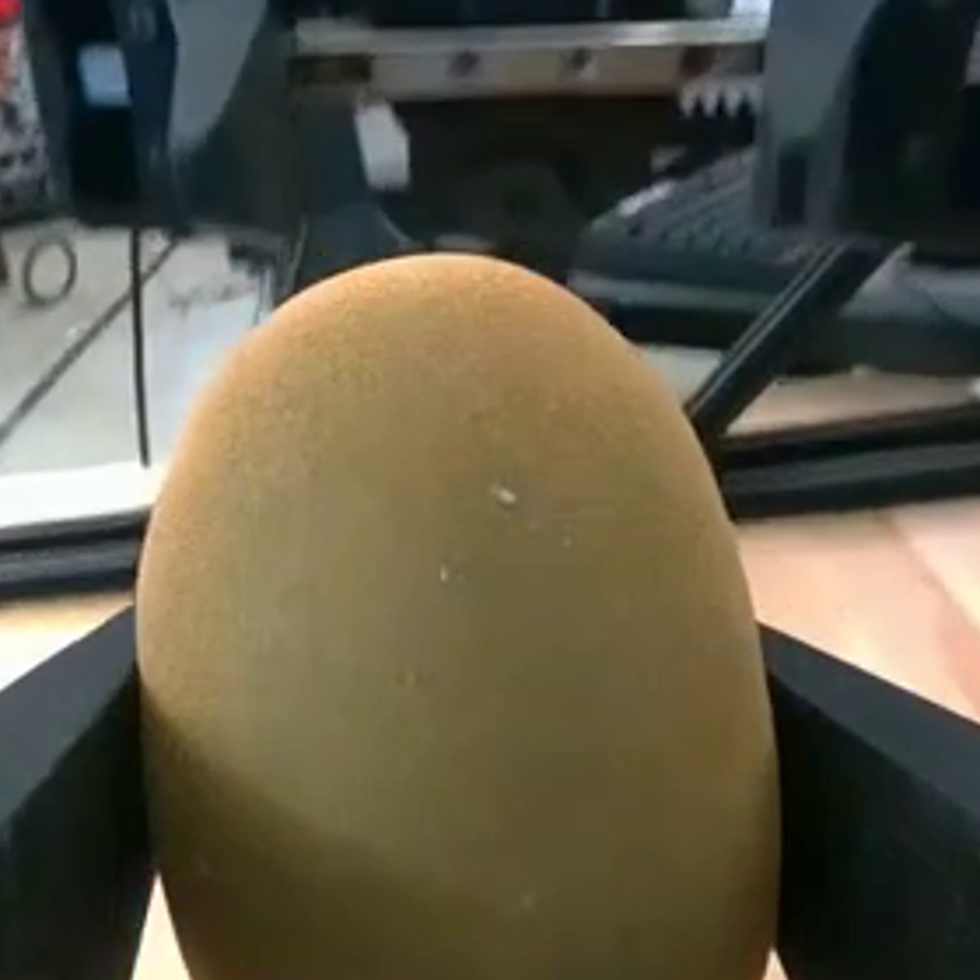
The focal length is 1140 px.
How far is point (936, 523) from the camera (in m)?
0.549
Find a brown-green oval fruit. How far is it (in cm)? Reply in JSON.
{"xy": [463, 785], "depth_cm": 7.6}
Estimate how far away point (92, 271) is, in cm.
495.6
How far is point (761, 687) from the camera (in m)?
0.085
